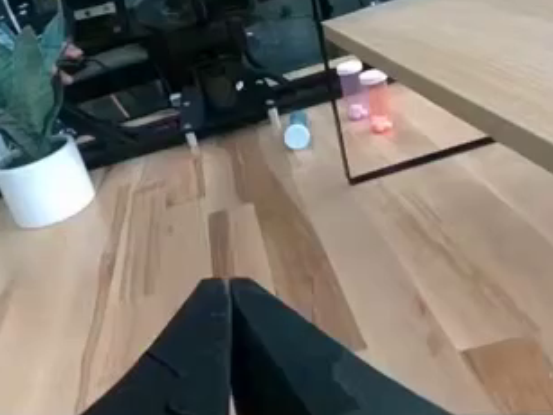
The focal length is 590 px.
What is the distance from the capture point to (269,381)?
0.08 metres

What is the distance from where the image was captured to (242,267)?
1.508ft

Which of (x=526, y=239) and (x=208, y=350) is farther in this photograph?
(x=526, y=239)

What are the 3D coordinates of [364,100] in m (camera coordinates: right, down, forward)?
(0.096, -0.122, 0.689)

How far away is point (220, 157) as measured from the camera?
0.67 metres

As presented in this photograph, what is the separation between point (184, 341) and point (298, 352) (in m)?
0.01

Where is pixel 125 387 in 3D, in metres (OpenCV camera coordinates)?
(-0.017, 0.020, 0.064)

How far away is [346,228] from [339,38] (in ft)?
0.47

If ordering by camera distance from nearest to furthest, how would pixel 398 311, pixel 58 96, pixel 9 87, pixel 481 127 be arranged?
1. pixel 481 127
2. pixel 398 311
3. pixel 9 87
4. pixel 58 96

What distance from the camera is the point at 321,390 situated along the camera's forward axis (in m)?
0.07

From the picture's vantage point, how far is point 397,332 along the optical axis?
14.20 inches

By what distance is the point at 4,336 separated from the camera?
0.44 meters

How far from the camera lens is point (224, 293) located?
98mm

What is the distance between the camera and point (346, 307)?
1.284 ft

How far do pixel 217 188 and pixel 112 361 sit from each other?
0.825 ft

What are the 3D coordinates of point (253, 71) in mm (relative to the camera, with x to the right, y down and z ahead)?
(-33, -175, 759)

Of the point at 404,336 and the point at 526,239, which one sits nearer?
the point at 404,336

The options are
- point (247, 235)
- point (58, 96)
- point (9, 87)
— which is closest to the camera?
point (247, 235)

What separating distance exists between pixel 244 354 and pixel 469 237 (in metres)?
0.37

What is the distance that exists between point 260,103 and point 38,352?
0.43 m

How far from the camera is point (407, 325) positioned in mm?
365

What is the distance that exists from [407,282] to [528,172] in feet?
0.52

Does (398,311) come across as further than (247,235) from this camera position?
No
